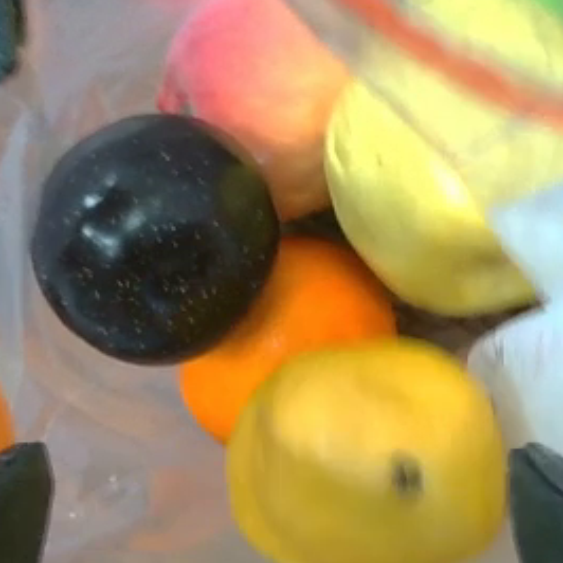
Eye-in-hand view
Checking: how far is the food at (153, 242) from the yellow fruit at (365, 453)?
My estimate is 0.074 m.
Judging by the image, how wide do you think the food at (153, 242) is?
0.062 m, roughly.
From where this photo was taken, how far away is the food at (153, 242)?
Roughly 0.204 m.
